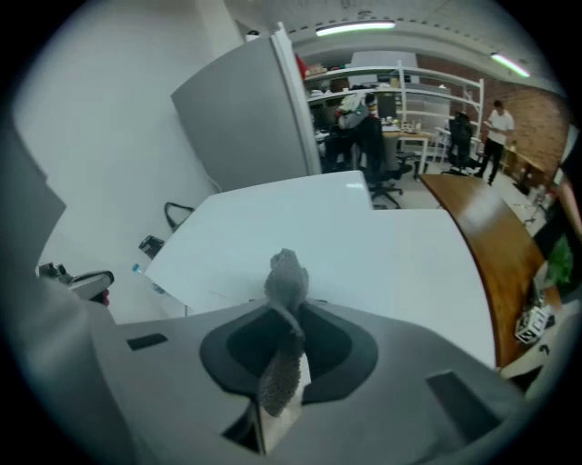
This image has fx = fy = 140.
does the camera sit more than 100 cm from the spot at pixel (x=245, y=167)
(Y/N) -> N
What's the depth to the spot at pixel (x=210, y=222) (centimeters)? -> 28.3
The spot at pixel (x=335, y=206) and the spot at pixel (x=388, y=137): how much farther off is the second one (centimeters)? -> 75.7
